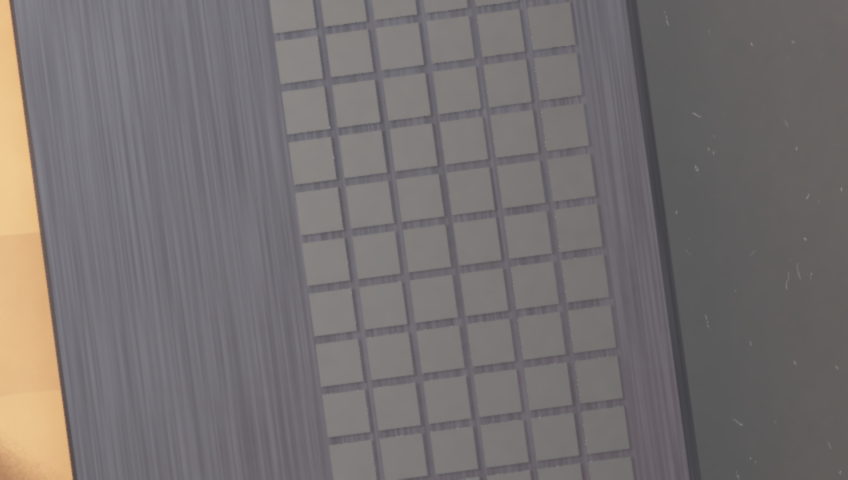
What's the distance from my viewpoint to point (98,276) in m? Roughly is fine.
1.17 metres
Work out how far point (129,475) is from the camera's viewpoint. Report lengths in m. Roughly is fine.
1.17 metres
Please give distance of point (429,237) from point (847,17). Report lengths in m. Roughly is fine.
0.20 metres
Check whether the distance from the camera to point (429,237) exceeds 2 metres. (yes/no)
no
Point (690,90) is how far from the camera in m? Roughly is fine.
1.14 metres
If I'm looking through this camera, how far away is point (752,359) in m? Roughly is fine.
1.12 metres
